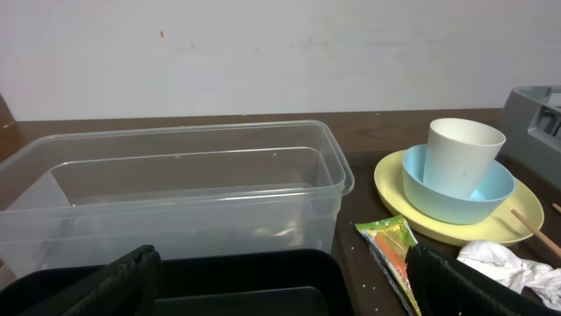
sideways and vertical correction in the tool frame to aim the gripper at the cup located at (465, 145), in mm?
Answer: 194 mm to the right / 47 mm down
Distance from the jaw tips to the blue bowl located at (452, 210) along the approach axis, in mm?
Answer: 177 mm
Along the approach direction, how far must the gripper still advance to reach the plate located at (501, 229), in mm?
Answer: 172 mm
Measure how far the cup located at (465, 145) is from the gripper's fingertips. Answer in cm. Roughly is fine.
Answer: 29 cm
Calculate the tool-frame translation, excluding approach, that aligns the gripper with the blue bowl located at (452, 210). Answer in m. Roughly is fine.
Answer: 0.18 m to the right / 0.11 m down
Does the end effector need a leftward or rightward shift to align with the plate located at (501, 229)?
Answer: right
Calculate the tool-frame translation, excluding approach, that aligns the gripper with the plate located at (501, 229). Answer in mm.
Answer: 239 mm to the right / 132 mm down
